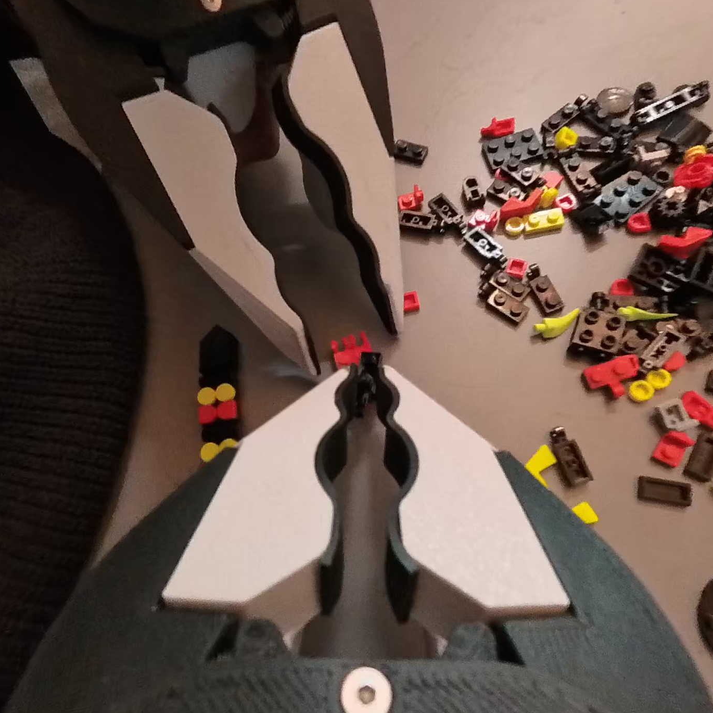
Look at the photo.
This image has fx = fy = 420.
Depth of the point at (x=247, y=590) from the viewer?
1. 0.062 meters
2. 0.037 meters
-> 1.
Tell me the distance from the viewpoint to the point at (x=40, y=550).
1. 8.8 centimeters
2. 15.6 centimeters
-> 2.
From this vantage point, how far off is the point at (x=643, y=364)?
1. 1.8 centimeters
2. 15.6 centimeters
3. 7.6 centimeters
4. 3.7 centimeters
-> 2.
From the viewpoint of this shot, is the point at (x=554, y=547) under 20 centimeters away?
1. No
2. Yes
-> 2.
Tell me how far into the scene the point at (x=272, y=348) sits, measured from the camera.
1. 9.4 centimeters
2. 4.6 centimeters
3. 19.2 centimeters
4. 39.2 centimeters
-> 3.
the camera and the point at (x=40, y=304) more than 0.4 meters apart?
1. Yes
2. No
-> 2.
